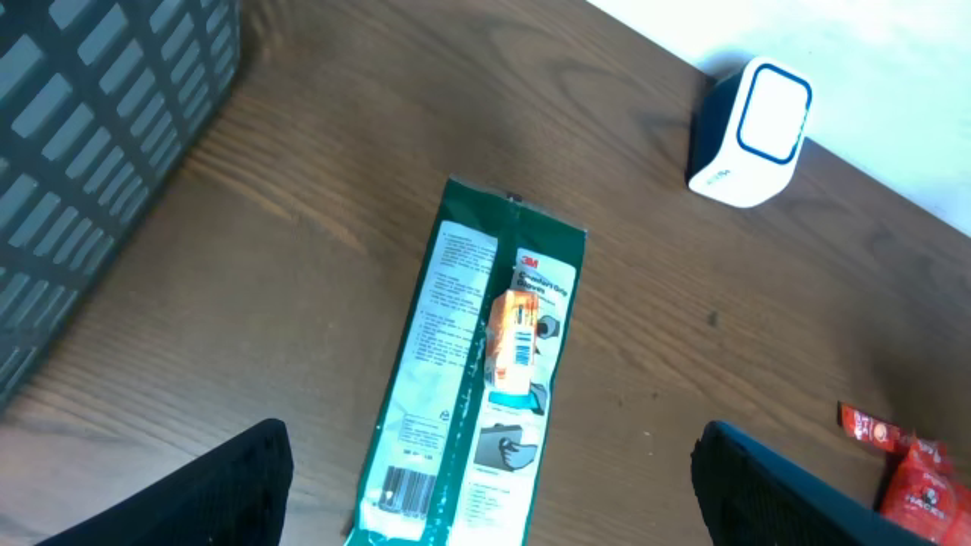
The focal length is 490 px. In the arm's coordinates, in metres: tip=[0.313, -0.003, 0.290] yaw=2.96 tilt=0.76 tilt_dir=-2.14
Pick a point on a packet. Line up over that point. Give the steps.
Packet: at (446, 492)
Going straight down, the gripper lands at: (350, 404)
Gap right in the image ≈ 0.072 m
Gap up in the image ≈ -0.062 m
Image right, in the arm's axes = (cos(yaw), sin(yaw)) = (cos(2.96), sin(2.96)) = (-0.984, 0.181)
Image up, in the arm's axes = (-sin(yaw), cos(yaw)) = (-0.181, -0.984)
Move = gap right × image right + gap up × image up = 0.072 × (-0.984, 0.181) + (-0.062) × (-0.181, -0.984) = (-0.060, 0.074) m
New position = tip + move = (0.313, -0.003) + (-0.060, 0.074) = (0.253, 0.071) m
Length of the move = √((-0.060)² + 0.074²) = 0.095 m
Already lined up (within 0.02 m)? 0.095 ≥ 0.02, so no
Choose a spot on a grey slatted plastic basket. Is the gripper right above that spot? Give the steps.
Grey slatted plastic basket: at (119, 65)
Going straight down, the gripper lands at: (350, 404)
Gap right in the image ≈ -0.121 m
Gap up in the image ≈ 0.144 m
Image right, in the arm's axes = (cos(yaw), sin(yaw)) = (cos(2.96), sin(2.96)) = (-0.984, 0.181)
Image up, in the arm's axes = (-sin(yaw), cos(yaw)) = (-0.181, -0.984)
Move = gap right × image right + gap up × image up = -0.121 × (-0.984, 0.181) + 0.144 × (-0.181, -0.984) = (0.093, -0.164) m
New position = tip + move = (0.313, -0.003) + (0.093, -0.164) = (0.406, -0.167) m
Length of the move = √(0.093² + (-0.164)²) = 0.189 m
Lined up (within 0.02 m)? 0.189 ≥ 0.02, so no
